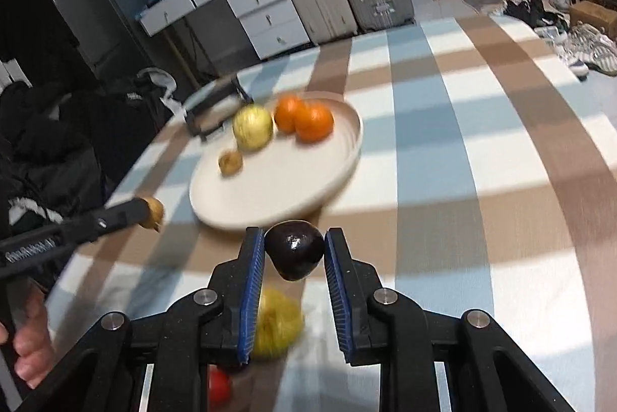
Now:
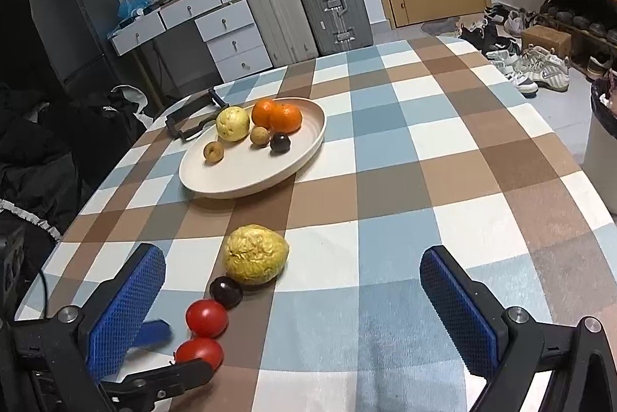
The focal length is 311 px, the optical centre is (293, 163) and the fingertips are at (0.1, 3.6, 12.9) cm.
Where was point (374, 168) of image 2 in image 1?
[421, 200]
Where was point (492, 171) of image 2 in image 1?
[565, 216]
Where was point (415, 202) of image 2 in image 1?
[469, 258]
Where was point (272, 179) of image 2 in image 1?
[293, 211]
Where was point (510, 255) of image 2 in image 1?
[572, 344]
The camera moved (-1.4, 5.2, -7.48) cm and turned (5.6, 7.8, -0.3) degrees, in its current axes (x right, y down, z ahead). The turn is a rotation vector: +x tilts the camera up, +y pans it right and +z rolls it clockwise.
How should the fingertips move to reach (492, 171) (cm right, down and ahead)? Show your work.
Match in image 1: (565, 216)
Lens distortion: too large to triangulate
Depth by eye: about 26.6 cm
Right of the camera: about 20.0 cm
Down from the camera: about 0.8 cm
Offset = (right, down, depth) - fingertips = (20.0, 0.8, 26.6) - (0.1, 3.6, 12.9) = (19.9, -2.8, 13.7) cm
Between the fingers? no
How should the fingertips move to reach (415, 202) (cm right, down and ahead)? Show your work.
Match in image 1: (469, 258)
Lens distortion: too large to triangulate
Depth by eye: about 27.5 cm
Right of the camera: about 11.5 cm
Down from the camera: about 3.6 cm
Offset = (right, down, depth) - fingertips = (11.5, 3.6, 27.5) - (0.1, 3.6, 12.9) = (11.4, 0.0, 14.6) cm
Between the fingers? no
